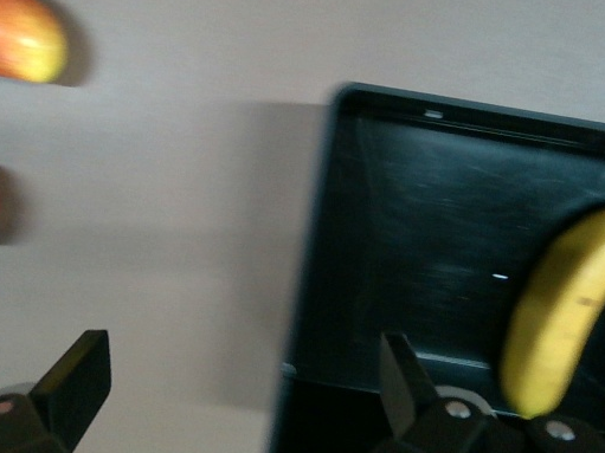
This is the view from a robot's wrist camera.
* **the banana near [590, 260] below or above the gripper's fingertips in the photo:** Above
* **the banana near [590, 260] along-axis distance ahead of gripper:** 14.3 centimetres
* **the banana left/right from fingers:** Right: 22.4 centimetres
